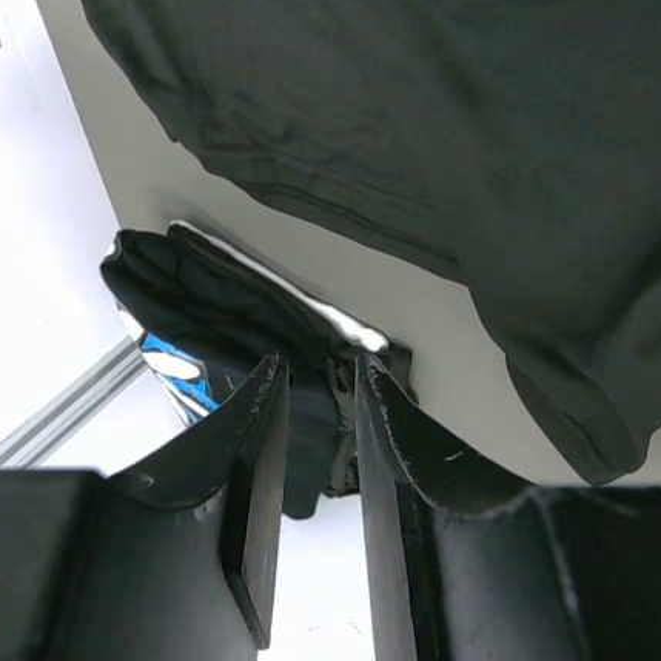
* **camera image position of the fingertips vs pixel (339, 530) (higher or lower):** higher
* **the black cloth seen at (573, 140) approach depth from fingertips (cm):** 10.6
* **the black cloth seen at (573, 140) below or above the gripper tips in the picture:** above
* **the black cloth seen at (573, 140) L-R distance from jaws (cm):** 9.4 right
